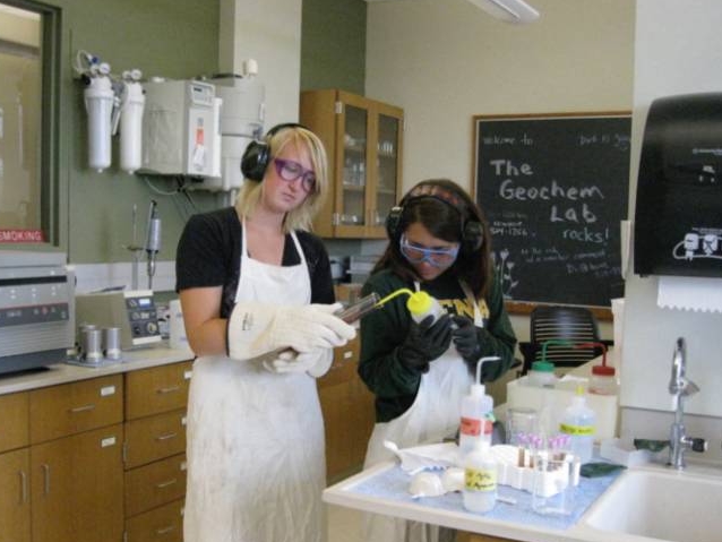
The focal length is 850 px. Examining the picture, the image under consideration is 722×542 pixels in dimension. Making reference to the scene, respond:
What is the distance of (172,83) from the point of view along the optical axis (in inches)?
154

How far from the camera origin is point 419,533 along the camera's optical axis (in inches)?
81.9

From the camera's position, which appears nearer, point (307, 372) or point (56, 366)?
point (307, 372)

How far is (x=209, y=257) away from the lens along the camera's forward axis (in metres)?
2.10

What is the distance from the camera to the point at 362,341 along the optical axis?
7.23 feet

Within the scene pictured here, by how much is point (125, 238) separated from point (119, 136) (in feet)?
1.57

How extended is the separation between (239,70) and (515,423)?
315 cm

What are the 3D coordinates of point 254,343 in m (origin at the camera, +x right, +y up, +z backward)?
(-0.26, -0.17, -2.02)

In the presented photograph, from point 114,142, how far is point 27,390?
4.78ft

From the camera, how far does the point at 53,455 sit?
2963 millimetres

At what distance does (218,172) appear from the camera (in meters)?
4.12

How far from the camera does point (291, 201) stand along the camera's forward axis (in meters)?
2.21

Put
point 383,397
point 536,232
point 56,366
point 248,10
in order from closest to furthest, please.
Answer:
1. point 383,397
2. point 56,366
3. point 248,10
4. point 536,232

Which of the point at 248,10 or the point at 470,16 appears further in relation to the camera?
the point at 470,16

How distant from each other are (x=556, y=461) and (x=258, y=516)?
0.89m

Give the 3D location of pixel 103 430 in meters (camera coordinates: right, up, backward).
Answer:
(-0.96, -0.59, -3.14)

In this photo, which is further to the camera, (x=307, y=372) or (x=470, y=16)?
(x=470, y=16)

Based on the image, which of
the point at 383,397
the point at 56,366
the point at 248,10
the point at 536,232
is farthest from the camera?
the point at 536,232

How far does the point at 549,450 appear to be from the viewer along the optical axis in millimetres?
1778

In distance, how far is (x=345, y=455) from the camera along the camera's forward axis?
475 cm

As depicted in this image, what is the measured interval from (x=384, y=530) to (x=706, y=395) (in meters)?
0.83

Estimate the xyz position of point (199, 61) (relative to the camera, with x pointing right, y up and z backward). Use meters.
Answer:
(-0.85, 1.10, -4.44)

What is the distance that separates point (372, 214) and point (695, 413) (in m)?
3.82
